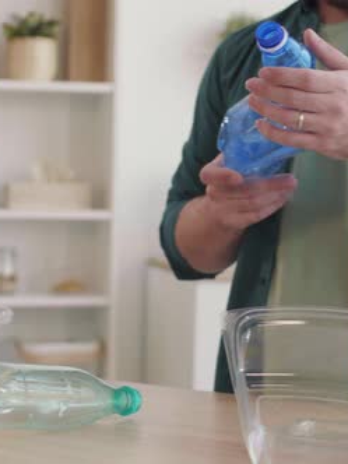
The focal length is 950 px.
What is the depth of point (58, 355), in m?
3.24
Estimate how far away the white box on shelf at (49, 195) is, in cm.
328.5
